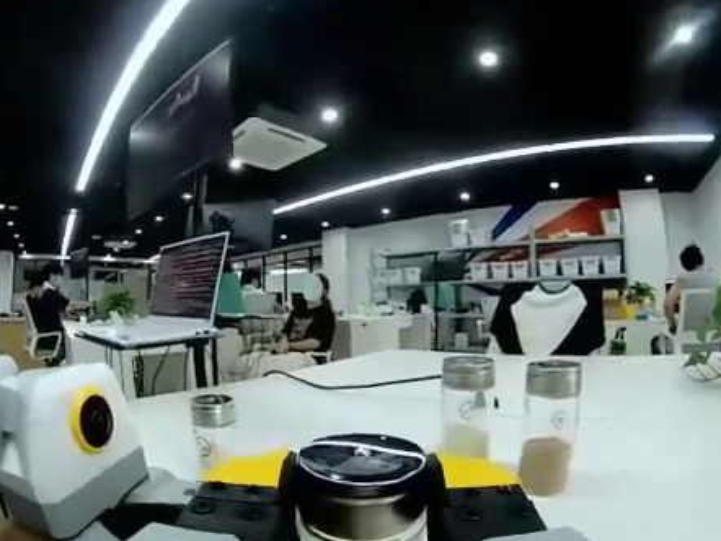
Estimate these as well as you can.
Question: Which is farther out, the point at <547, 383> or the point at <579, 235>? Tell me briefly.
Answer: My answer is the point at <579, 235>.

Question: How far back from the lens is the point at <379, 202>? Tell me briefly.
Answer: It's 569 centimetres away.

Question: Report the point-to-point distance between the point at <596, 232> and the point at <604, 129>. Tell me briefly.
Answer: ~164 centimetres

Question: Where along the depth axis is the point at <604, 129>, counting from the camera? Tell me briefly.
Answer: It's 306 centimetres away.

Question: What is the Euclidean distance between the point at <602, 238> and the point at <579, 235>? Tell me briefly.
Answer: Looks like 36 centimetres.

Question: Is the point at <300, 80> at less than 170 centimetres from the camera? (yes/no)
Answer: no

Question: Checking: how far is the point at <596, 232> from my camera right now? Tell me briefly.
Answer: Roughly 413 centimetres.

